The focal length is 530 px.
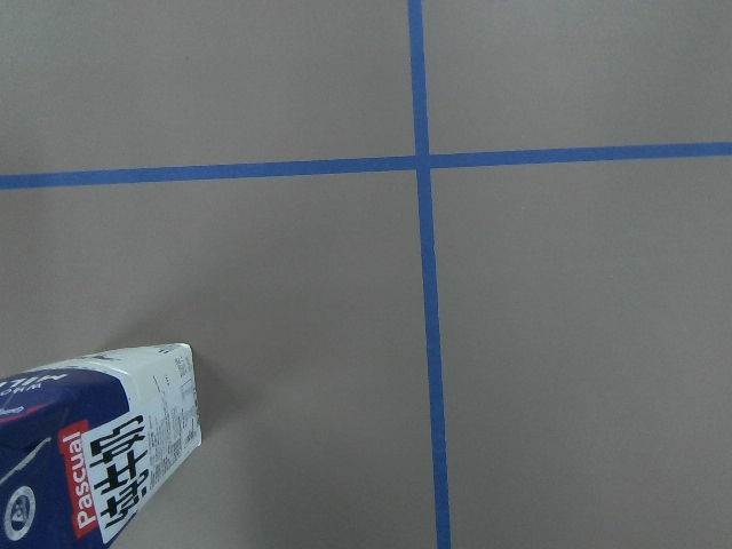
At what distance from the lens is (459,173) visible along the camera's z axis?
0.383m

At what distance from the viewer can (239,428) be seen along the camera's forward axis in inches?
14.81

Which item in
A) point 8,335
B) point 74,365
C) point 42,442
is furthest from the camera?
point 8,335

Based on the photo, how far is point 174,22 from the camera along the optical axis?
377mm

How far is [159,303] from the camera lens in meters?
0.375

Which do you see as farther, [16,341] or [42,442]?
[16,341]

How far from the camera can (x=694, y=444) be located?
38.7 centimetres

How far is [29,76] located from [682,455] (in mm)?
542

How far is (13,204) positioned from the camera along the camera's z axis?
372 millimetres

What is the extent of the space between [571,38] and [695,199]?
5.87 inches

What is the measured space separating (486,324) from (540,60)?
0.641ft

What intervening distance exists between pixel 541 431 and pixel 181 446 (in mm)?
246

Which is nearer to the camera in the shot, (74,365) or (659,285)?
(74,365)

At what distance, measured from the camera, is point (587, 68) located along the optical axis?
386mm

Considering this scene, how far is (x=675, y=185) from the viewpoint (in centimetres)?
38.8

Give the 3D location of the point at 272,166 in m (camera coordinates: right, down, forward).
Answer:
(-0.067, -0.079, 0.379)

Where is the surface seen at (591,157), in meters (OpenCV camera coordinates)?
(0.163, -0.087, 0.386)

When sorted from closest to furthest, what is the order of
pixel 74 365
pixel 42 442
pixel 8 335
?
pixel 42 442 → pixel 74 365 → pixel 8 335

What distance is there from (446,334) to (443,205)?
93 mm

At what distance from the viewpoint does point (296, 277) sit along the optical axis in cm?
37.9

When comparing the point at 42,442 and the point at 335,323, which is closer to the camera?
the point at 42,442

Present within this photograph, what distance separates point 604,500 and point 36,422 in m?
0.365

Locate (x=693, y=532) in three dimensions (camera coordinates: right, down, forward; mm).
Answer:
(239, 186, 386)
